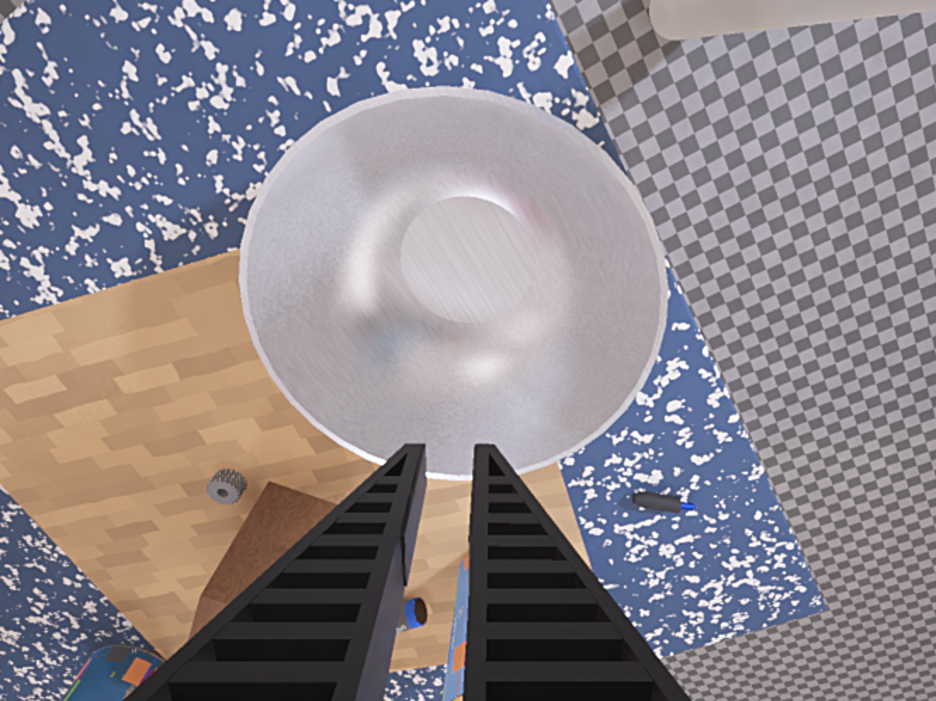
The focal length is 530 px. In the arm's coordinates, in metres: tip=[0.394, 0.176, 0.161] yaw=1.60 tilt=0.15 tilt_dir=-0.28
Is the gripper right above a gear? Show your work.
Gear: pixel (226, 486)
Going straight down, the gripper lands at: (488, 247)
Error right in the picture ≈ -0.177 m
Error up in the picture ≈ -0.171 m
Picture right, in the arm's axes = (cos(yaw), sin(yaw)) = (cos(1.60), sin(1.60)) = (-0.029, 1.000)
Picture up, in the arm's axes = (-sin(yaw), cos(yaw)) = (-1.000, -0.029)
Move = error right · picture right + error up · picture up = -0.177 · (-0.029, 1.000) + (-0.171) · (-1.000, -0.029) = (0.176, -0.172) m
New position = tip + move = (0.394, 0.176) + (0.176, -0.172) = (0.570, 0.004) m
Length of the move = √(0.176² + (-0.172)²) = 0.246 m
Lined up (within 0.02 m)? 0.246 ≥ 0.02, so no
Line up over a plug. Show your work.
Plug: pixel (661, 502)
Going straight down, the gripper lands at: (488, 247)
Error right in the picture ≈ 0.118 m
Error up in the picture ≈ -0.174 m
Picture right, in the arm's axes = (cos(yaw), sin(yaw)) = (cos(1.60), sin(1.60)) = (-0.029, 1.000)
Picture up, in the arm's axes = (-sin(yaw), cos(yaw)) = (-1.000, -0.029)
Move = error right · picture right + error up · picture up = 0.118 · (-0.029, 1.000) + (-0.174) · (-1.000, -0.029) = (0.171, 0.123) m
New position = tip + move = (0.394, 0.176) + (0.171, 0.123) = (0.565, 0.299) m
Length of the move = √(0.171² + 0.123²) = 0.211 m
Already lined up (within 0.02 m)? 0.211 ≥ 0.02, so no
